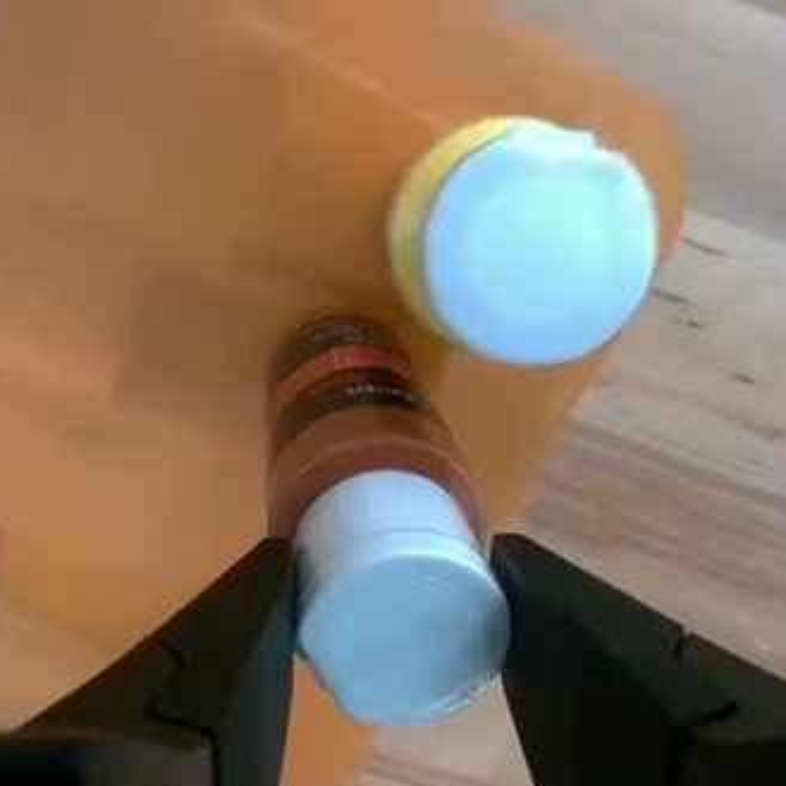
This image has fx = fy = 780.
If you cut the picture in two and binned the half without the yellow bottle near (522,235), which half, left or right, did you bin?
Answer: Left.
From the camera's view, the space between the yellow bottle near (522,235) and the brown bottle near (364,517) lies on which side of the brown bottle near (364,517), left or right?
Answer: Right.
